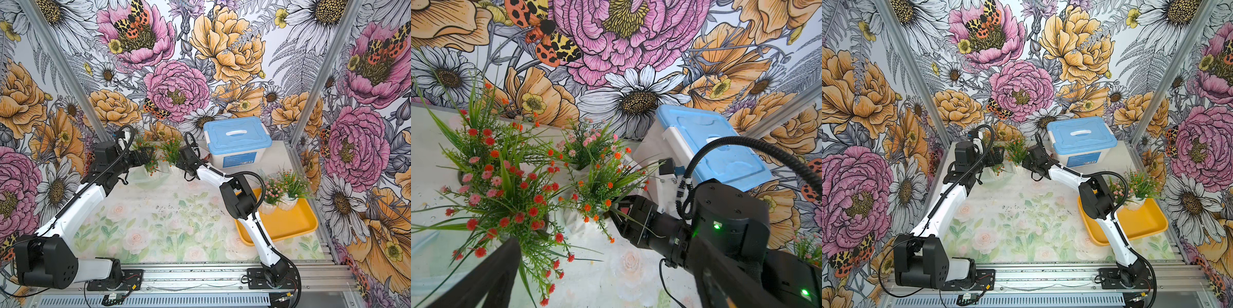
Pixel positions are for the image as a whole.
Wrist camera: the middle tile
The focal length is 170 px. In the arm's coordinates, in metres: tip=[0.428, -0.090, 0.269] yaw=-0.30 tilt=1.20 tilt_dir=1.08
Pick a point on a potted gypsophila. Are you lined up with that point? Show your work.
Potted gypsophila: at (585, 143)
Going straight down, the gripper lands at: (538, 282)
Offset right in the image ~ 0.012 m
Offset up in the image ~ 0.155 m
Image right, in the arm's axes = (cos(yaw), sin(yaw)) = (cos(-0.30), sin(-0.30)) = (0.955, -0.296)
Image up, in the arm's axes = (-sin(yaw), cos(yaw)) = (0.296, 0.955)
Move = offset right * image right + offset up * image up = 0.012 * (0.955, -0.296) + 0.155 * (0.296, 0.955) = (0.057, 0.144) m
Target = tip + move = (0.428, -0.090) + (0.057, 0.144) = (0.485, 0.054) m
Distance to move = sqrt(0.057**2 + 0.144**2) = 0.155 m
Lined up (within 0.02 m)? 0.155 >= 0.02, so no
